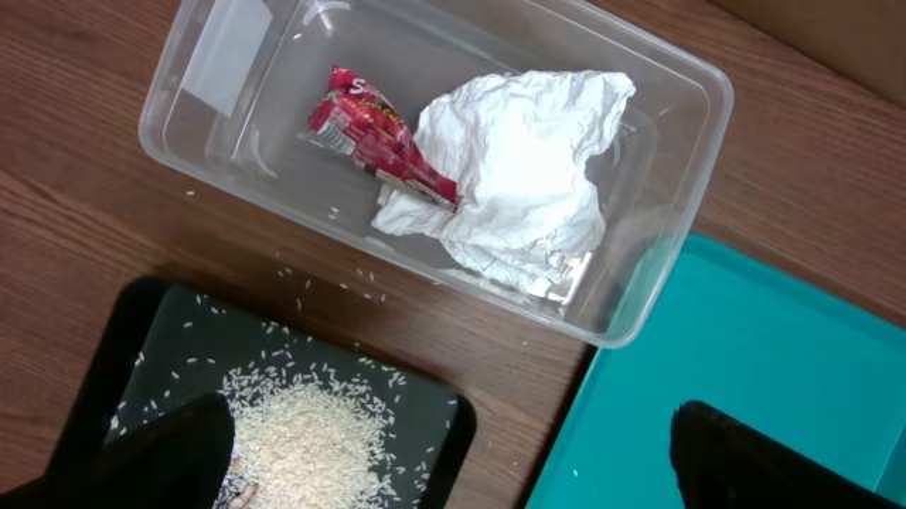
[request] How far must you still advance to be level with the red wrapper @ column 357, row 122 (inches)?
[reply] 11.1 inches
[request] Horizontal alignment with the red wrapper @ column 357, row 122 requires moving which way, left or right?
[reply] Left
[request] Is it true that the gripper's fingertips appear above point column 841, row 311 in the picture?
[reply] No
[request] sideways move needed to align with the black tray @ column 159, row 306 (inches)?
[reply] Left by 9.1 inches
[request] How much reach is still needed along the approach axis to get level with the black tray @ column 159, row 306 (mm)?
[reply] 229 millimetres
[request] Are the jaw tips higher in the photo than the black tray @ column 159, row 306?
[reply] No
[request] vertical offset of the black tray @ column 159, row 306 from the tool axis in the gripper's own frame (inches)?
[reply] Down by 4.7 inches
